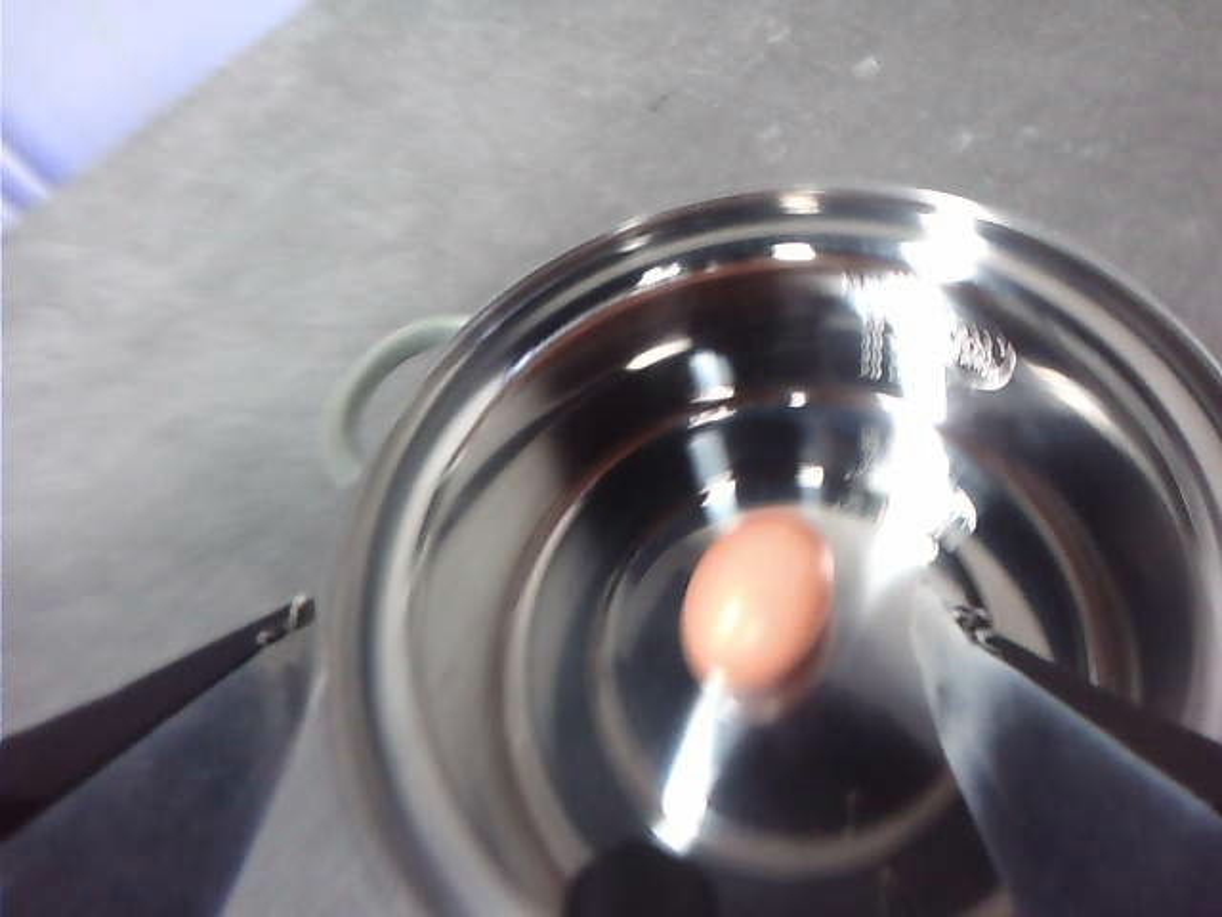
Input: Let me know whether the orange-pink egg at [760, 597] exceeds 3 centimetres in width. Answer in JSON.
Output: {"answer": true}
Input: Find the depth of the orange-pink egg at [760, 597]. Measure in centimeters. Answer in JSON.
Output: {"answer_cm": 25.6}
